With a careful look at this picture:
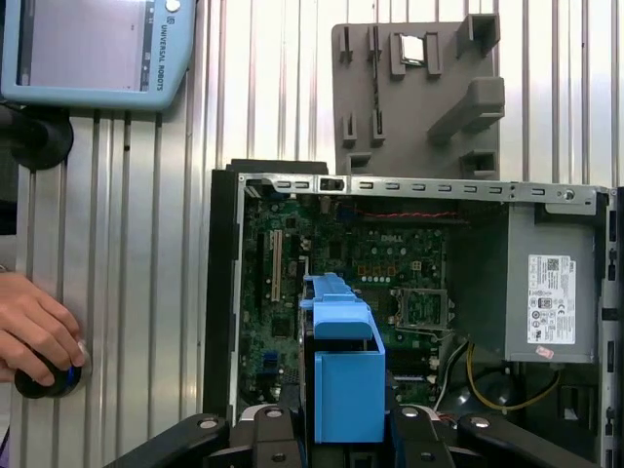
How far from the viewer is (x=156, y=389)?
488 millimetres

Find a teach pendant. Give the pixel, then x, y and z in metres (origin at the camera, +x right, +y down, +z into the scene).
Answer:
[88, 49], at (-0.272, -0.233, 0.470)

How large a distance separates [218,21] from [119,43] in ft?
0.417

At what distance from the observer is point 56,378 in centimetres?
43.9

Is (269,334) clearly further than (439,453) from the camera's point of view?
Yes

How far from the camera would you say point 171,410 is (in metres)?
0.487

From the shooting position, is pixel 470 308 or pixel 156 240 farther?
pixel 156 240

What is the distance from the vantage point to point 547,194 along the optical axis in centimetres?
32.7

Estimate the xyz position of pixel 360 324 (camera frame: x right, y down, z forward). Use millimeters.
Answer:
(15, 26, 115)

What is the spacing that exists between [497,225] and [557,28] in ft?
1.129

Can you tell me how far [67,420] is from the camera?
19.06 inches

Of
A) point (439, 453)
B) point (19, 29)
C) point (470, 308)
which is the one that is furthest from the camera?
point (19, 29)

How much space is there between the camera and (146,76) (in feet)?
1.530

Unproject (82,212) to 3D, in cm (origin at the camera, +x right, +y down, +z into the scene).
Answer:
(-29.2, -3.4, 49.3)

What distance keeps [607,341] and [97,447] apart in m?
0.574

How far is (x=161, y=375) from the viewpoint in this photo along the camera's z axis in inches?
19.21

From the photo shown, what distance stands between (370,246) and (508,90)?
0.280m

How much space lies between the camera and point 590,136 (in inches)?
19.88
